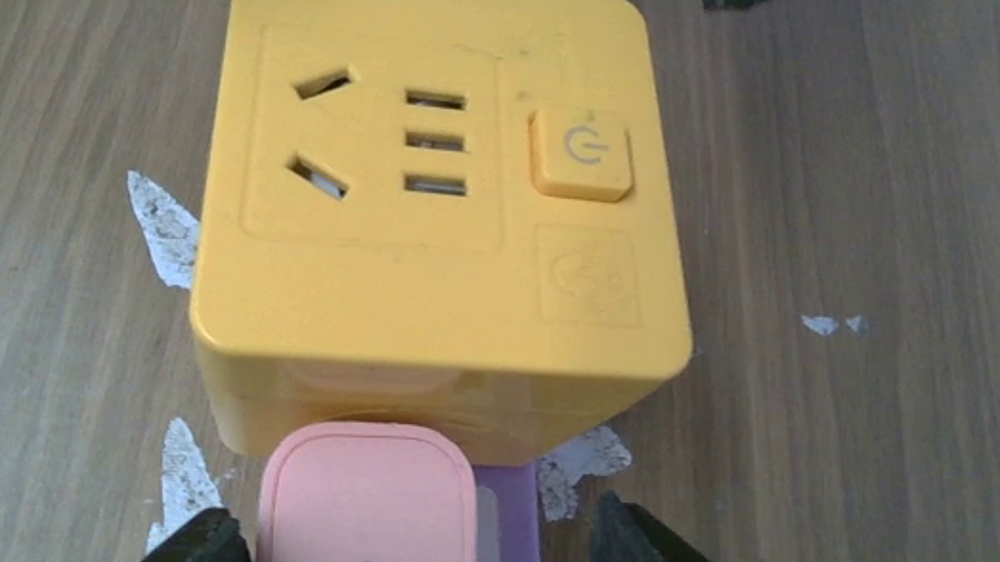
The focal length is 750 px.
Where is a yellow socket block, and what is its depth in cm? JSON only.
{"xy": [440, 249], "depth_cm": 8.8}
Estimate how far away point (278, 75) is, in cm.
9.3
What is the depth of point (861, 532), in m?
0.175
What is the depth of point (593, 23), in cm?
10.6
